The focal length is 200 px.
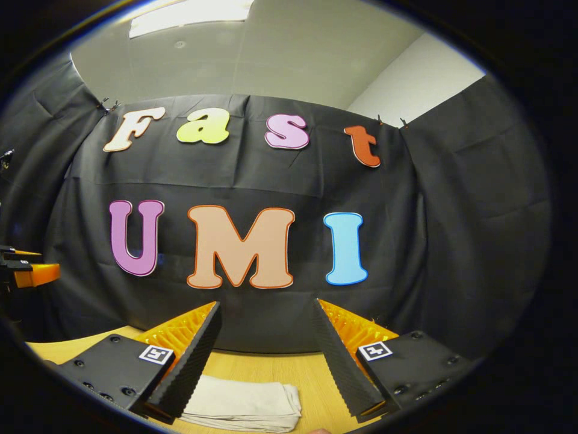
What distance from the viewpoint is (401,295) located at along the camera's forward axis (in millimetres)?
701

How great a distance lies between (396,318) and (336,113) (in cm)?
124.8

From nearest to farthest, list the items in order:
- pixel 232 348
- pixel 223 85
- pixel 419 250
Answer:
pixel 232 348 < pixel 419 250 < pixel 223 85

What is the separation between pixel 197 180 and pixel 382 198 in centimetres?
79.9

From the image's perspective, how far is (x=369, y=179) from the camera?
2.763ft

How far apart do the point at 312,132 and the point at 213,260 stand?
781 millimetres

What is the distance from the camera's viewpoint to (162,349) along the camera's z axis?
0.06 metres

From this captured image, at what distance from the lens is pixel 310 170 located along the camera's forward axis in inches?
30.75

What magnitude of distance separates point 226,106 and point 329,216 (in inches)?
30.12

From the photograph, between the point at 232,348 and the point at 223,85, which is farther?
the point at 223,85

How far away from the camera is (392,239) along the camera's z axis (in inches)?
29.98

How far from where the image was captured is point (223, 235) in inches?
25.12

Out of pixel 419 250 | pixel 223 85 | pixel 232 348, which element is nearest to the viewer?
pixel 232 348

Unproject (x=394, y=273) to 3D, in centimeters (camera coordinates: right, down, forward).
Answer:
(46.5, 26.8, 71.7)

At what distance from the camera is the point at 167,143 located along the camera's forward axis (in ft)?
2.18

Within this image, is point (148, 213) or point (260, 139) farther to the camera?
point (260, 139)

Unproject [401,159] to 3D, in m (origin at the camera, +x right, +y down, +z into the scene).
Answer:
(0.684, -0.385, 0.971)

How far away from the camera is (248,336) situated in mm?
569

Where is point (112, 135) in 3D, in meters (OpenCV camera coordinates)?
(-0.875, -0.491, 0.591)

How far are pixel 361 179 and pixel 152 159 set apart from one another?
3.042ft

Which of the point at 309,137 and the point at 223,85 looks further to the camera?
the point at 223,85

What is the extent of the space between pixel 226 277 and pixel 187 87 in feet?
8.74

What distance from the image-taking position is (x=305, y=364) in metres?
0.49
